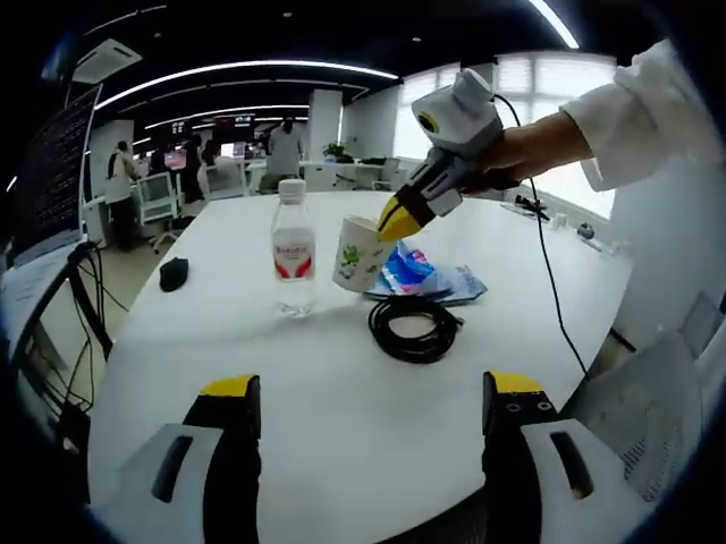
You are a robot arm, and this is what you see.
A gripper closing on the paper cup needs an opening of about 59 mm.
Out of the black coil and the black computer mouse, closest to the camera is the black coil.
